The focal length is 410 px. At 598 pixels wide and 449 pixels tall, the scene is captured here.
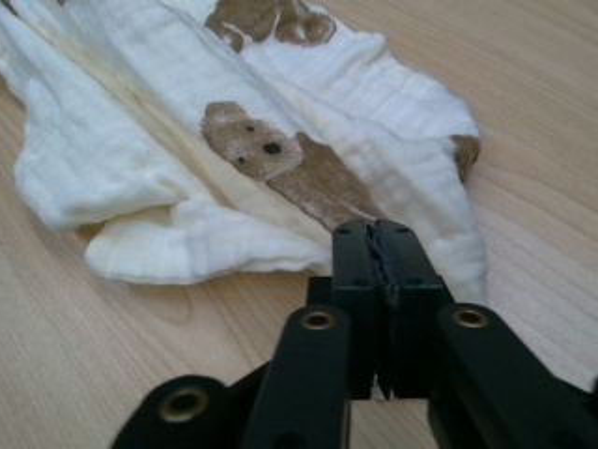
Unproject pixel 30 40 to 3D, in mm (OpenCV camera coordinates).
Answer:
(-116, -80, 186)

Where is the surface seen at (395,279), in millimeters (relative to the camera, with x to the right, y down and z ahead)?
(19, 11, 77)

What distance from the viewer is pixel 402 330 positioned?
74 mm

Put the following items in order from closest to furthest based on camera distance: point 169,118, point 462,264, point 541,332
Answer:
point 462,264, point 541,332, point 169,118

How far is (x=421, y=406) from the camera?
11.7 cm

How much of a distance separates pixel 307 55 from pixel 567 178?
127mm

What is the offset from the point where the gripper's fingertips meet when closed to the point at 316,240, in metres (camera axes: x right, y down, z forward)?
(-0.013, -0.004, 0.011)

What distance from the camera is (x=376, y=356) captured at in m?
0.08

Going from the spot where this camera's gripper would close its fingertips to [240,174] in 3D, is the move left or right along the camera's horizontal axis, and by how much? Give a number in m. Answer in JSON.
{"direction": "left", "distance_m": 0.037}

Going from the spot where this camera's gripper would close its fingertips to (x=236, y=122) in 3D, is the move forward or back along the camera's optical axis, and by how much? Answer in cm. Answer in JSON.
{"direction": "forward", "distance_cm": 2.6}

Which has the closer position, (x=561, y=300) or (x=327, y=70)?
(x=561, y=300)

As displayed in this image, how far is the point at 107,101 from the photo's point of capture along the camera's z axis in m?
0.17

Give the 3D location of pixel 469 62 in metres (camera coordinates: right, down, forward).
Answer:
(0.081, -0.076, 0.184)

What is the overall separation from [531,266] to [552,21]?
5.44 inches

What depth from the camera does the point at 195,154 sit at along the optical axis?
0.14 m

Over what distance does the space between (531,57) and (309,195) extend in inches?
5.62

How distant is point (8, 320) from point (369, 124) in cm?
14.3

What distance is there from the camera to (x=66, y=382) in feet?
0.45

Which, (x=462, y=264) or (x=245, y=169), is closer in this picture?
(x=462, y=264)

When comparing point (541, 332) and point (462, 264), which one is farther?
point (541, 332)

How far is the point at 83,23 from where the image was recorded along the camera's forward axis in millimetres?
179

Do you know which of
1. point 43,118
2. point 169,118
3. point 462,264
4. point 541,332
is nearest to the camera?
point 462,264

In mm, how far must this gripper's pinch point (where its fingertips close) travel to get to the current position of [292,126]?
49

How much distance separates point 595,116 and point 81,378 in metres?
0.22

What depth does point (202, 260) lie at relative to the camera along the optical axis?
0.423 ft

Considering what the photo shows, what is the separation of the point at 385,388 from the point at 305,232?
0.183ft

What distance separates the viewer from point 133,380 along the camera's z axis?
0.13 metres
